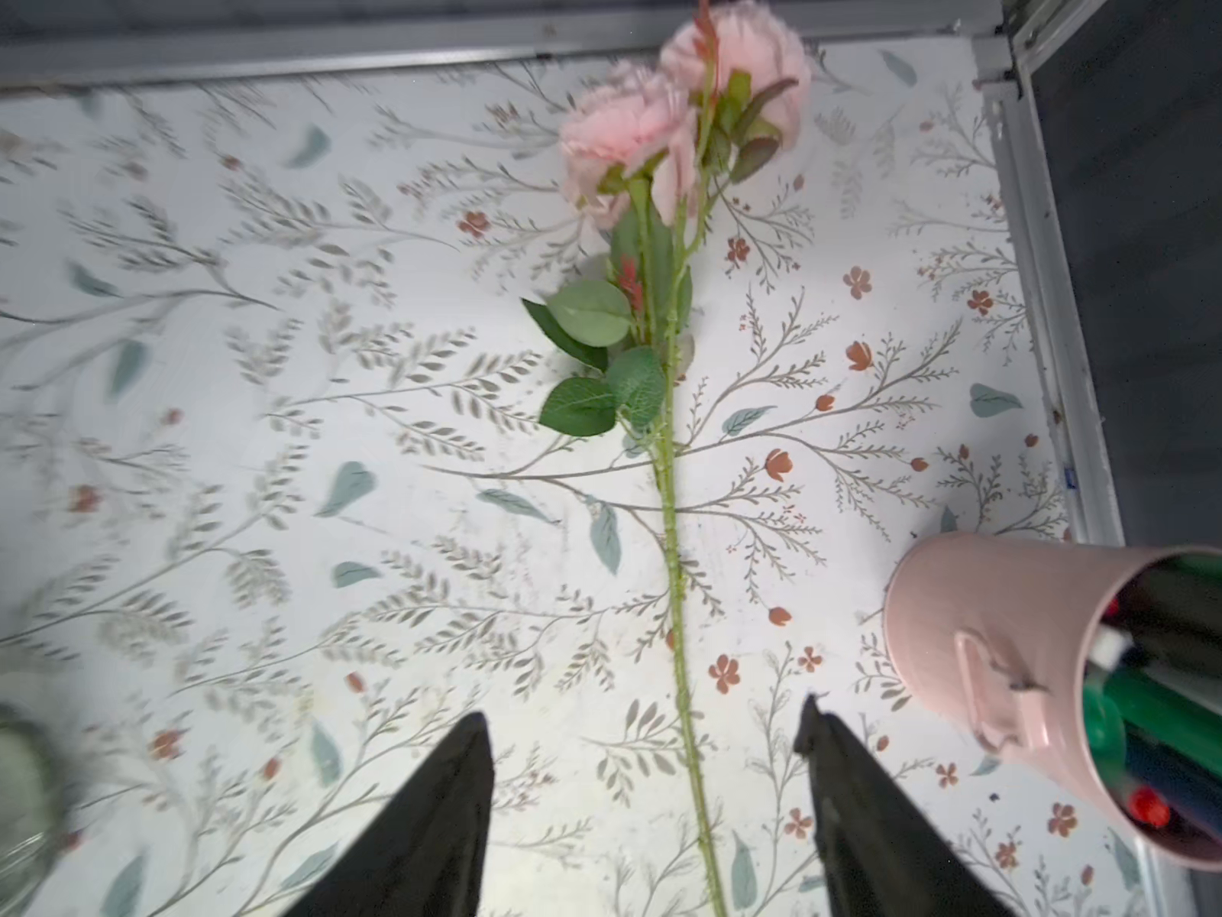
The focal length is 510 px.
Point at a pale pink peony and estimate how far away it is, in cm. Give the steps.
Position in the image: (631, 119)
Opposite edges: (561, 149), (695, 141)
Size in the image = sqrt((695 - 561)^2 + (149 - 141)^2) = 134 px
Physical size ≈ 5.7 cm
Distance from the camera = focal length * physical size / size in the image = 510 * 5.7 / 134 = 21.7 cm
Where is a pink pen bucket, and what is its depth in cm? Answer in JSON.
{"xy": [993, 606], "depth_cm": 20.8}
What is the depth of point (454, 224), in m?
0.273
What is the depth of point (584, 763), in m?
0.254
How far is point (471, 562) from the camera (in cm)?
25.8
